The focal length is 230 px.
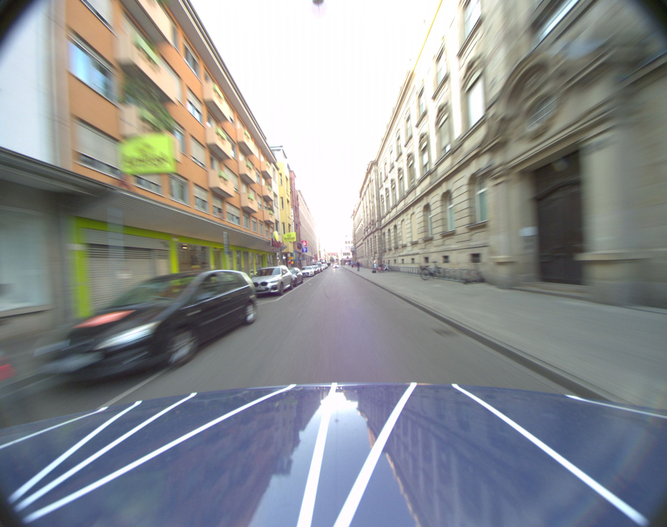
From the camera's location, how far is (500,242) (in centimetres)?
912

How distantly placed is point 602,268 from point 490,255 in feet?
16.6

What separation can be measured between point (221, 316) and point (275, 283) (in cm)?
734

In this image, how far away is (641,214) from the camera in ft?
17.3

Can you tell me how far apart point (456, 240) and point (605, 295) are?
30.7 feet

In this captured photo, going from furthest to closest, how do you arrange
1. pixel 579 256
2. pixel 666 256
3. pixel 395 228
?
pixel 395 228, pixel 579 256, pixel 666 256

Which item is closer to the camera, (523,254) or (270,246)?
(523,254)

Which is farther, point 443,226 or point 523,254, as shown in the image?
point 443,226

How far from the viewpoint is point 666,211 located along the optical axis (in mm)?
4873

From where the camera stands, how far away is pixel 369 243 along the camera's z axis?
48.5 m

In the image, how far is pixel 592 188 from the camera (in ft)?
18.9

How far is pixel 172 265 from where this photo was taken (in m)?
11.3

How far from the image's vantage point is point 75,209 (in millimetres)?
6949

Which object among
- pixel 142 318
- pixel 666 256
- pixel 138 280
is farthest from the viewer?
pixel 138 280

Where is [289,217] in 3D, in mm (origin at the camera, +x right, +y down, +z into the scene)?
(-6887, -7316, 35247)

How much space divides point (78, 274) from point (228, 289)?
17.0ft

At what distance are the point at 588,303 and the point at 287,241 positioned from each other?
1069 inches

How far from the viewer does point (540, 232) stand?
27.4 feet

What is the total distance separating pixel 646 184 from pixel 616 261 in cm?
178

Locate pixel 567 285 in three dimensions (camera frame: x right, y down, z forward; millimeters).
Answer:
(7453, 619, 7498)

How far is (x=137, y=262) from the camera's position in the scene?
9512 mm

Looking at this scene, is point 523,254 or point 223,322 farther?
point 523,254

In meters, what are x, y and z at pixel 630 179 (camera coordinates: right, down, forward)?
(6.73, -1.97, 5.33)
